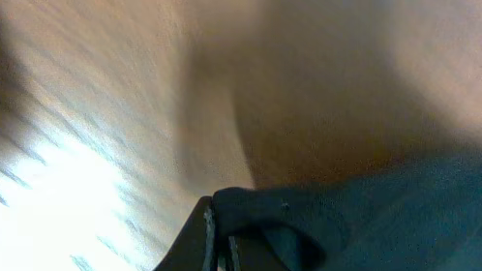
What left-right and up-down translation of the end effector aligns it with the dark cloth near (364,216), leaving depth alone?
75 millimeters right; 53 millimeters down
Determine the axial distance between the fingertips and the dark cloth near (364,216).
approximately 49 millimeters
